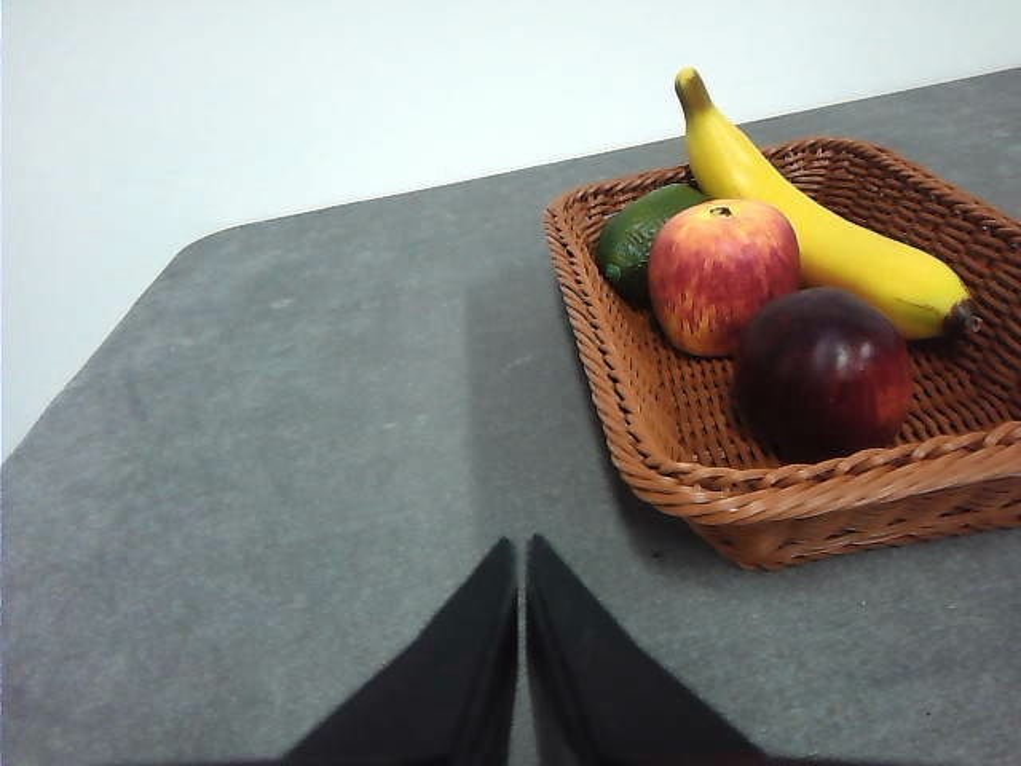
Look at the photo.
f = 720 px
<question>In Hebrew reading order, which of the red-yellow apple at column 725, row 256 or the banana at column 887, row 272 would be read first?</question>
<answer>the banana</answer>
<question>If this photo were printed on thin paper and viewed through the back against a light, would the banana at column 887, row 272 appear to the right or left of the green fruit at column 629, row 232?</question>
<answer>left</answer>
